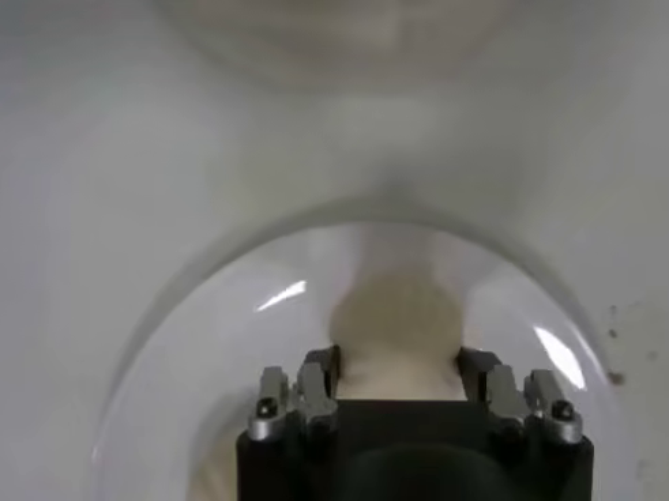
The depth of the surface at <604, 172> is 312 mm.
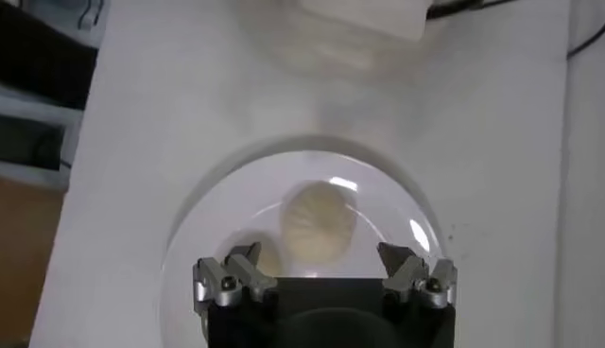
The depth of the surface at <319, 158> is 329 mm.
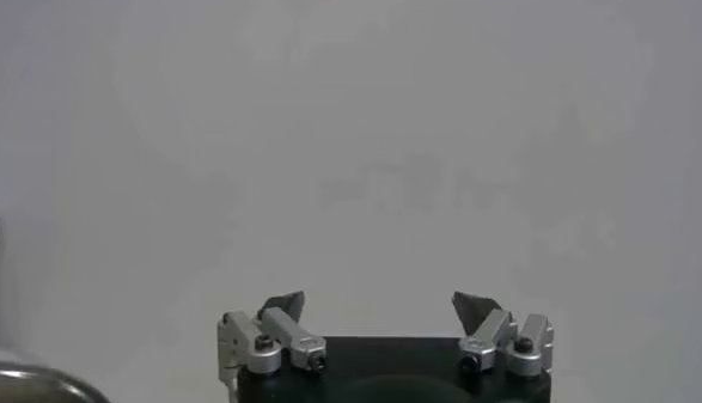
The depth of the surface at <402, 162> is 455 mm.
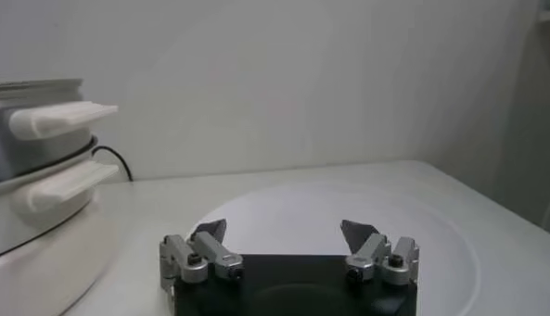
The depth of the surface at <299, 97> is 619 mm.
